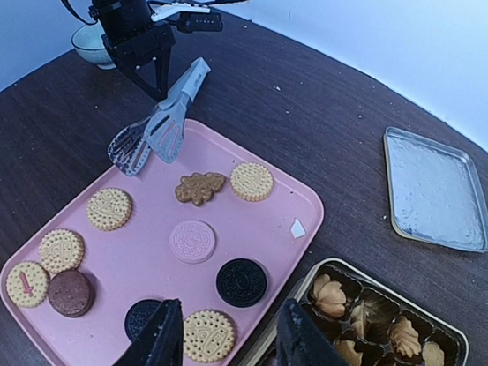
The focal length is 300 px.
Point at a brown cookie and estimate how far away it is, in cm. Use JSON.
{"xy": [198, 189], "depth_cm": 31.6}
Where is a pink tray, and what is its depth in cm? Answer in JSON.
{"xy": [131, 265], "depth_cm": 26.2}
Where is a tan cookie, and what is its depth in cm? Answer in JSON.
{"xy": [27, 278], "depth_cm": 23.0}
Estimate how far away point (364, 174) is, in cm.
36.3
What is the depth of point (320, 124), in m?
0.416
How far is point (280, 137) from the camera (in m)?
0.391
